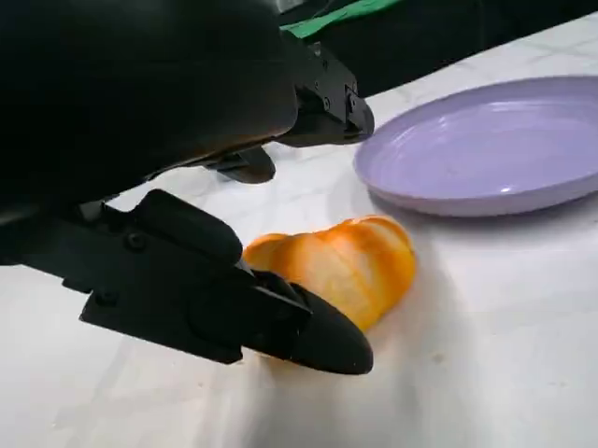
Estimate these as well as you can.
Prompt: closer one? the plate @ column 485, row 150 / point column 546, row 334
(Use skip if it's out of view.)
Response: point column 546, row 334

Prompt: What distance is the roll from the camera at (inches)? (Use skip if it's out of view.)
Response: 6.5 inches

Prompt: Report the depth value at point column 404, row 399. Report lengths in inches.
Response: 5.9 inches

Prompt: what is distance of point column 556, row 422 to the camera
Report lengths in inches.
Response: 4.9 inches

